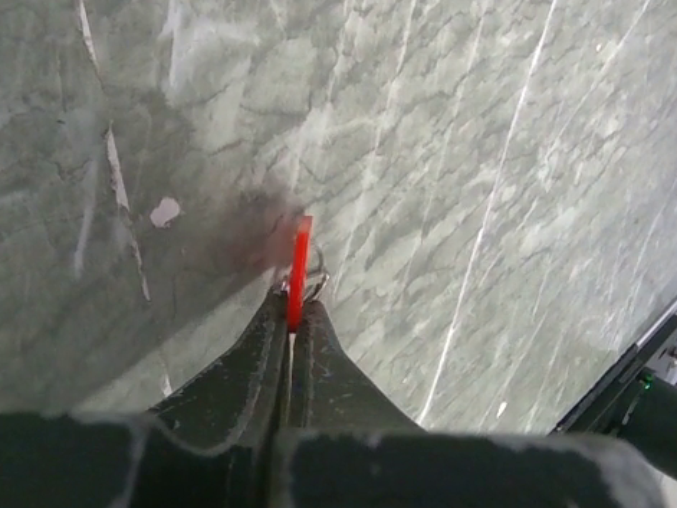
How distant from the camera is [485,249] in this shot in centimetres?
24.9

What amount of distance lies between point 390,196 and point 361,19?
5.6 centimetres

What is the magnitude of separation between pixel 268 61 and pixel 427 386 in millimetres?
162

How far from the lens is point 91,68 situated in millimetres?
112

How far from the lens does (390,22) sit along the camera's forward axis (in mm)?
163

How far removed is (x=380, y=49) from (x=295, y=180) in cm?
4.2

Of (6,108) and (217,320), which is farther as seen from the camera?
(217,320)

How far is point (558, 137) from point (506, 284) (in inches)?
2.61

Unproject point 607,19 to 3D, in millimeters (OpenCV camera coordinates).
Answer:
(109, -95, 250)

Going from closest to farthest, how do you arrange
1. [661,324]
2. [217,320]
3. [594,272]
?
1. [217,320]
2. [594,272]
3. [661,324]

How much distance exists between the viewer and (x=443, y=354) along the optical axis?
0.257m

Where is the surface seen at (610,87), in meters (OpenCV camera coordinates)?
(0.121, -0.074, 0.276)

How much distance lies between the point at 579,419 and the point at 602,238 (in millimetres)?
158

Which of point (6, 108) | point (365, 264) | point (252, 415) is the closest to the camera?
point (252, 415)

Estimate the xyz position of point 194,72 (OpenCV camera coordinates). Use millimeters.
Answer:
(-30, -38, 128)

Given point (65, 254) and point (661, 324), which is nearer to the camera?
point (65, 254)

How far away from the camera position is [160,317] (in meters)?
0.146

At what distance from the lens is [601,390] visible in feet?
1.495

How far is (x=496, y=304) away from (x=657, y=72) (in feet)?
0.487

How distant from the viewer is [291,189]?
0.160m

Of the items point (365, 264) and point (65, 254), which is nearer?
point (65, 254)

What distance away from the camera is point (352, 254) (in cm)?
18.9

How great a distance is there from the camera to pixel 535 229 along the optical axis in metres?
0.276
